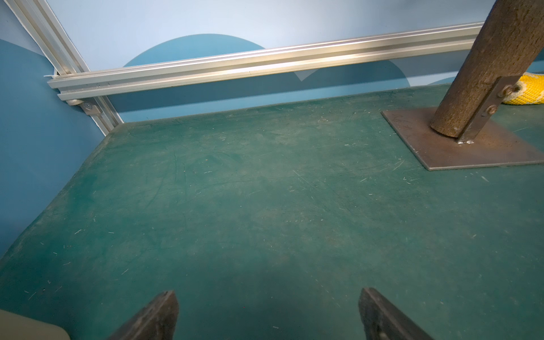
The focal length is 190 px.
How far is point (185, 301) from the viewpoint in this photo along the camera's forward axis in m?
0.162

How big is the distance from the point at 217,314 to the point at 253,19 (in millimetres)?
381

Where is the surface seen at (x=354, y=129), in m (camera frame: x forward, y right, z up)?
(0.302, 0.137, 0.082)

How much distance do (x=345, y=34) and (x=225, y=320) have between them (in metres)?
0.420

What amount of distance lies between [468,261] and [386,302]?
150 millimetres

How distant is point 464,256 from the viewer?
16.7cm

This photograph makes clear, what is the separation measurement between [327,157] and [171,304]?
0.235 metres

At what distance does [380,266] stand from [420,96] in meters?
0.346

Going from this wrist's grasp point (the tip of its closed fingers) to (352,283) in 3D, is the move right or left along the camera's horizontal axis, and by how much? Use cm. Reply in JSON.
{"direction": "right", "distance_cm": 7.1}

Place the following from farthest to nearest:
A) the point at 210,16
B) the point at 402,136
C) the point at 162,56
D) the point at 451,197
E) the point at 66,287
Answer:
1. the point at 162,56
2. the point at 210,16
3. the point at 402,136
4. the point at 451,197
5. the point at 66,287

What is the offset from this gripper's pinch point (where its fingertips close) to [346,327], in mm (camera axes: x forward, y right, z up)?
(45, 57, -48)

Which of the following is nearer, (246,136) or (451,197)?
(451,197)

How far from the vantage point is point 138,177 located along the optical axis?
272mm

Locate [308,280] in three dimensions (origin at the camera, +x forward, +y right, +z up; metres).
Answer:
(0.165, 0.034, -0.077)

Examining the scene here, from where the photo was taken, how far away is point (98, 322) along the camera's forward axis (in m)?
0.156

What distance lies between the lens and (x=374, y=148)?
269 mm

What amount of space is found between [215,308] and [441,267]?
19.5 centimetres

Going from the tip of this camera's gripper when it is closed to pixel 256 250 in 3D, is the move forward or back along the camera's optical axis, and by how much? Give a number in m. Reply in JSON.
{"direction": "forward", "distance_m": 0.090}

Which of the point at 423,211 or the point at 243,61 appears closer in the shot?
the point at 423,211

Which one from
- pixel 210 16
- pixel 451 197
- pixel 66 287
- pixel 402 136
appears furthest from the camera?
pixel 210 16

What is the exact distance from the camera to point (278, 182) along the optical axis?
0.243 meters

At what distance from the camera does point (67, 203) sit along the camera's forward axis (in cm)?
25.0

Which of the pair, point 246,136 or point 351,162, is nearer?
point 351,162

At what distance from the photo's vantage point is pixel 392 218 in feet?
0.646

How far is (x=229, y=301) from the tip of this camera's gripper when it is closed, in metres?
0.082

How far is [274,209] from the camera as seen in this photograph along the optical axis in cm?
21.5

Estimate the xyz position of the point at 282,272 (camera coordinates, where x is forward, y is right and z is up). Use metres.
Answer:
(0.171, 0.013, -0.073)
